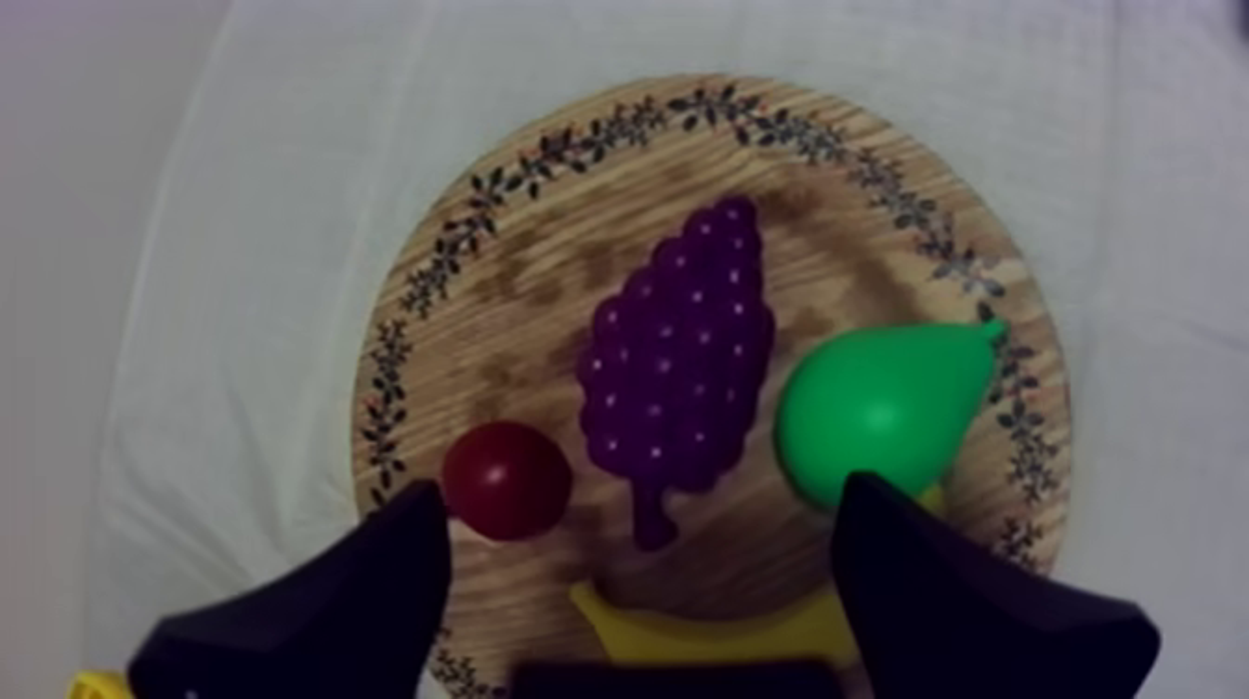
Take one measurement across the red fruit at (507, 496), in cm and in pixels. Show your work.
Actual size ≈ 4.9 cm
Edge pixels: (507, 422), (507, 540)
Size in pixels = 540 − 422 = 118 px
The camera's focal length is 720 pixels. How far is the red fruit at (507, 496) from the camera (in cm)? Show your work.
Depth = focal length × actual size / size in pixels = 720 × 4.9 / 118 = 29.9 cm
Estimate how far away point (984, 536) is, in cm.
25.4
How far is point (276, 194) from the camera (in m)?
0.395
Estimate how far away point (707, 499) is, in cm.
29.9
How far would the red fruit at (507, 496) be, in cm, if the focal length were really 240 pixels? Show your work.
Depth = focal length × actual size / size in pixels = 240 × 4.9 / 118 = 10.0 cm
